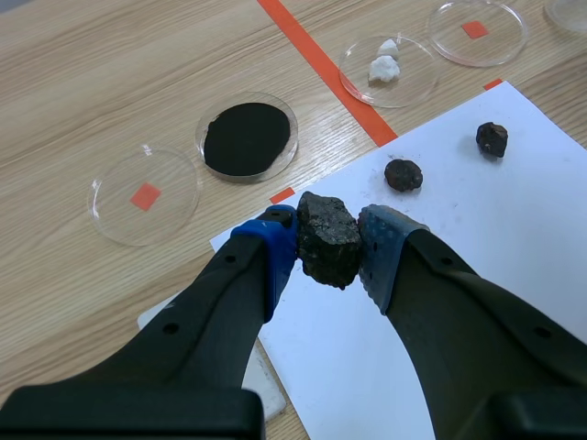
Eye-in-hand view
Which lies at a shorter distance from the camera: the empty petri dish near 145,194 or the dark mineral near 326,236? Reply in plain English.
Looking at the empty petri dish near 145,194 and the dark mineral near 326,236, what sits nearer the lens is the dark mineral.
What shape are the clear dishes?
round
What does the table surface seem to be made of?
wood
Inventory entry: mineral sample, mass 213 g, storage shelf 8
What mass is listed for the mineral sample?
213 g
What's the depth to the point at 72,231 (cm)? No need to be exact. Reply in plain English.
The depth at the point at 72,231 is 30 centimetres.
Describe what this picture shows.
A gripper with blue-tipped fingers holds a dark lump above a white sheet, with more dark lumps and several clear dishes nearby on a table.
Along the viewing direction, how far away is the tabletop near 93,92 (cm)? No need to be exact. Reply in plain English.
The tabletop near 93,92 lies at roughly 37 centimetres from the camera.
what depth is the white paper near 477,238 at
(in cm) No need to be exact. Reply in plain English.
From the viewpoint of this photo, the white paper near 477,238 is 27 centimetres away.
